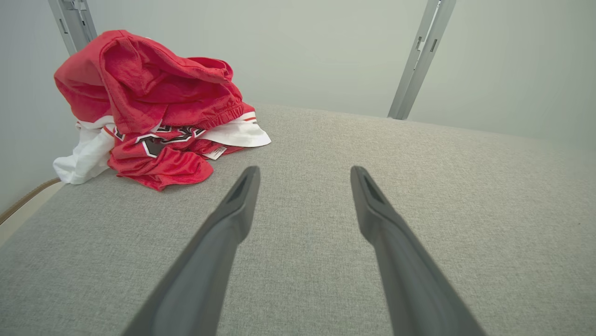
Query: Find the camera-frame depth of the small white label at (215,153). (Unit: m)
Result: 0.316 m.
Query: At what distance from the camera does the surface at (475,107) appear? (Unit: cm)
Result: 77.2 cm.
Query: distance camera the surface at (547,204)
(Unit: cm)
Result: 30.8 cm.
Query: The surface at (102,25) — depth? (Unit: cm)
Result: 65.9 cm.
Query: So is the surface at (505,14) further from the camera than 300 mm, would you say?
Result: Yes.
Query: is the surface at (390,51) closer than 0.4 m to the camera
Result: No.
